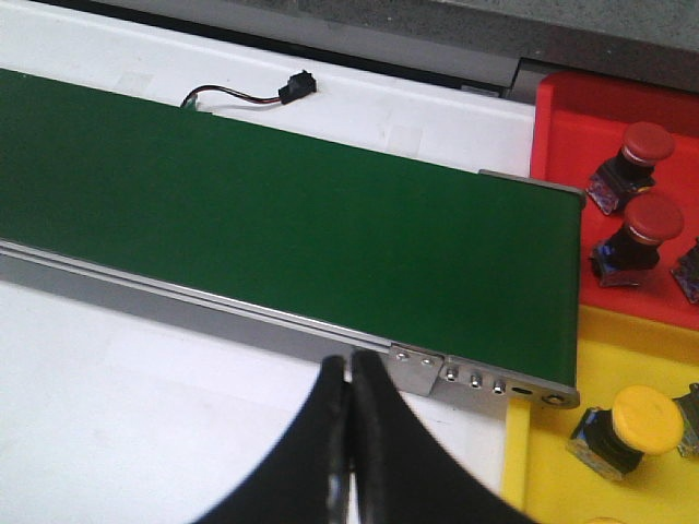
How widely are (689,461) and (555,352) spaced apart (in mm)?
132

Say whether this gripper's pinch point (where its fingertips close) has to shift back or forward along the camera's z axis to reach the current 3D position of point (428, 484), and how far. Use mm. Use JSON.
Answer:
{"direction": "back", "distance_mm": 49}

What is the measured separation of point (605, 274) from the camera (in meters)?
0.415

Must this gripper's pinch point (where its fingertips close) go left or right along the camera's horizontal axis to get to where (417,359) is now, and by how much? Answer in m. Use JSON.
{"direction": "right", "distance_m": 0.041}

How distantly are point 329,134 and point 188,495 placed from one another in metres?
0.329

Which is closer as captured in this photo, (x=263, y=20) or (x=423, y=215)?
(x=423, y=215)

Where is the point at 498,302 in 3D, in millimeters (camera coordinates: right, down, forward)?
(97, 34, 343)

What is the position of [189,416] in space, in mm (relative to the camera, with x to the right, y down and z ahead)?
(-106, 113, 367)

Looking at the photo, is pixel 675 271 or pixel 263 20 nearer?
pixel 675 271

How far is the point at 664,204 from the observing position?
0.377 meters

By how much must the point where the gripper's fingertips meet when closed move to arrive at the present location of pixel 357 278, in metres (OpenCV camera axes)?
(0.005, -0.013, 0.233)

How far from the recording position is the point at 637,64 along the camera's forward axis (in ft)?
1.549

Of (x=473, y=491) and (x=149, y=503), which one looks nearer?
(x=473, y=491)

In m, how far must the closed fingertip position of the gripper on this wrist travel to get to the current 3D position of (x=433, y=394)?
0.280

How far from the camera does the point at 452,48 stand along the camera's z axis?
20.90 inches

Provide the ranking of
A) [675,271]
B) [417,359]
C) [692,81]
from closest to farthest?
1. [417,359]
2. [675,271]
3. [692,81]

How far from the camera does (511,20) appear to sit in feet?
1.546

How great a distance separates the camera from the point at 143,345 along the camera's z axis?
15.53 inches

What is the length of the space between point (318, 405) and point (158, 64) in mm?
557

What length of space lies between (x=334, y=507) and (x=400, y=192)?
1.098ft

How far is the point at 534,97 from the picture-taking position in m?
0.548

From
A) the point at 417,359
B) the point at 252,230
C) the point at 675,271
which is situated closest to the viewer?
the point at 417,359

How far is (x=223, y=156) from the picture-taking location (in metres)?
0.402

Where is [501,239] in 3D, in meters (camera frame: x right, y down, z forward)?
(0.107, -0.007, 0.369)

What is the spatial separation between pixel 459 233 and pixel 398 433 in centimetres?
30.2

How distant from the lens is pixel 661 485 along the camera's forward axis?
1.146 ft

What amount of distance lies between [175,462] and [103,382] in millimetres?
79
